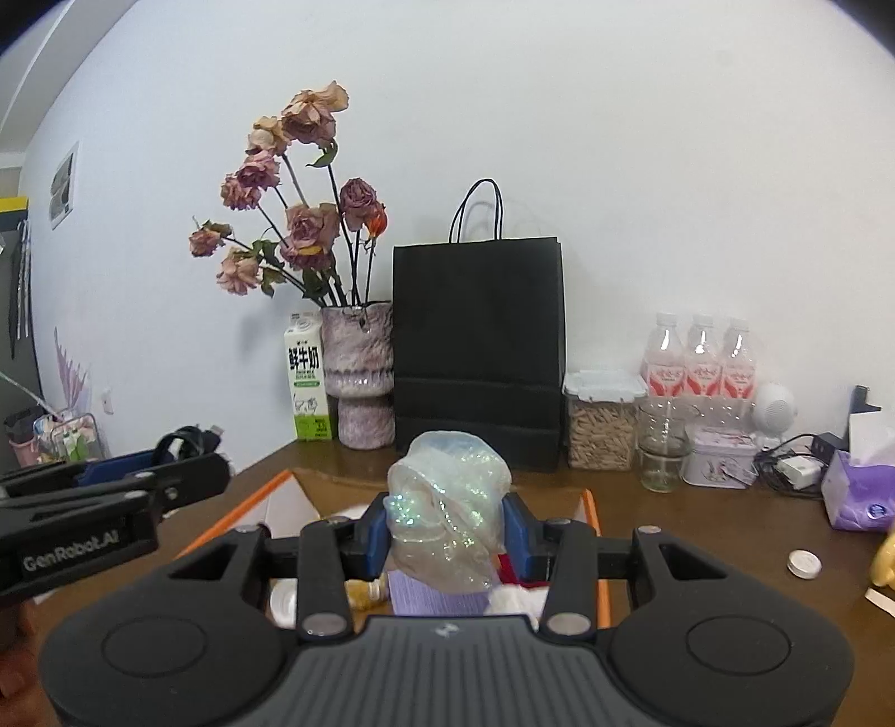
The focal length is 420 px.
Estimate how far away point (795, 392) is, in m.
0.521
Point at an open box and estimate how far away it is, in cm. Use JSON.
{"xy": [590, 503], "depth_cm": 35.7}
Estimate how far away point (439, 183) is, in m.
0.635
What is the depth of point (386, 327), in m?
0.647
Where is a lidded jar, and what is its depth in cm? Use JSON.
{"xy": [603, 419], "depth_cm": 54.8}
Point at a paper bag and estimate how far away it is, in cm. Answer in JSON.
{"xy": [478, 347], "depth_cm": 58.2}
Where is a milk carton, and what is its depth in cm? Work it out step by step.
Location: (307, 383)
Endpoints: (300, 313), (314, 440)
Apparent span = √((314 − 300)² + (440 − 313)²) = 128 px
Real span ≈ 23.4 cm
Depth = focal length × real span ÷ apparent span = 420 × 23.4 ÷ 128 = 76.8 cm
